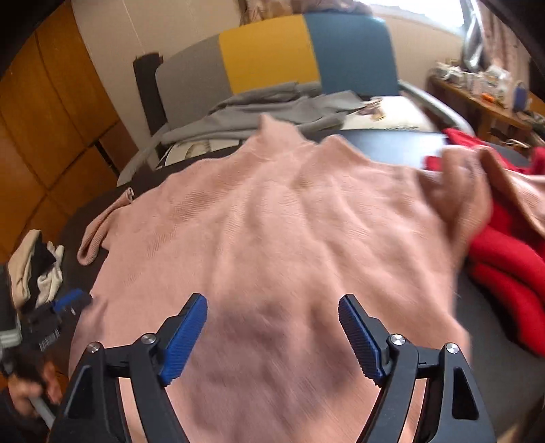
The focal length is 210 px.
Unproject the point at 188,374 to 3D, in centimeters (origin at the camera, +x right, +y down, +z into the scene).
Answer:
(-6.8, 11.0, 13.2)

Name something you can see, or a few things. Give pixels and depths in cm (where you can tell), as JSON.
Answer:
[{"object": "red garment", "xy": [504, 259]}, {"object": "pink knitted sweater", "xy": [273, 232], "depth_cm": 19.0}]

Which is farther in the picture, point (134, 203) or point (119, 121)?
point (119, 121)

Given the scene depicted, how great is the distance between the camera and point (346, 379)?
0.359ft

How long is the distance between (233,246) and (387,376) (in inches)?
6.48

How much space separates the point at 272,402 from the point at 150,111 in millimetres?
1276

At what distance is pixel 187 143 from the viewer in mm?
667

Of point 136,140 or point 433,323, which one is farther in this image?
point 136,140

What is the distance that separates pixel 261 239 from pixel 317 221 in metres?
0.05

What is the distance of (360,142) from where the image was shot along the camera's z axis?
291 mm

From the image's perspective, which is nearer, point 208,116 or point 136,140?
point 208,116

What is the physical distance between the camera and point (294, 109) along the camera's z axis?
594 mm

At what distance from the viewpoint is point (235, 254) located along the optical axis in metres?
0.19

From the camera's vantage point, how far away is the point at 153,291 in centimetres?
18.4

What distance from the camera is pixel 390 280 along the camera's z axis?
0.452 ft

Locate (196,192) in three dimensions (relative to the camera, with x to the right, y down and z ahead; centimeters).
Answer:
(-10.0, -5.9, 25.8)

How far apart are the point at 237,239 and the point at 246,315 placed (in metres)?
0.08

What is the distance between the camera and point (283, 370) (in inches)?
4.78
